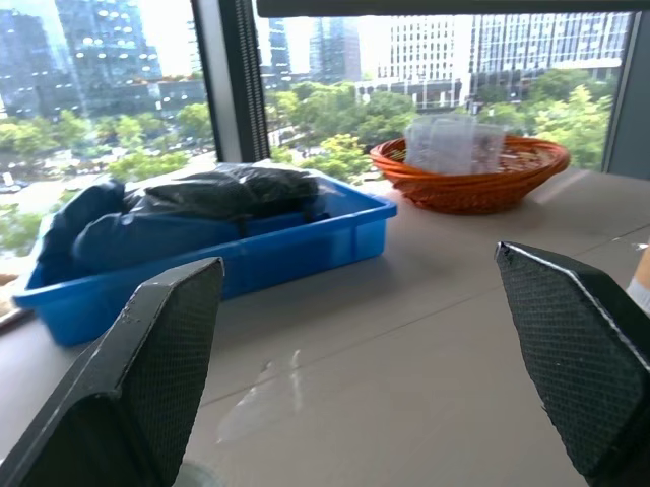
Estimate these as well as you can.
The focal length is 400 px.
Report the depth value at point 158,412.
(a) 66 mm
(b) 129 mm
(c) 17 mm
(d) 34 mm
(a) 66 mm
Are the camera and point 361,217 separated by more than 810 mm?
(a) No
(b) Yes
(a) No
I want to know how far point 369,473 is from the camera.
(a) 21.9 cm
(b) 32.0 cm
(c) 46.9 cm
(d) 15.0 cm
(a) 21.9 cm
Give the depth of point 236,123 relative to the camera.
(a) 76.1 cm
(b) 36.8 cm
(a) 76.1 cm
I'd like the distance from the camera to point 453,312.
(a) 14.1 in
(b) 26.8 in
(a) 14.1 in
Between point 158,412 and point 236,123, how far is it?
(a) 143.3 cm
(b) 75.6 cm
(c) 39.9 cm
(b) 75.6 cm
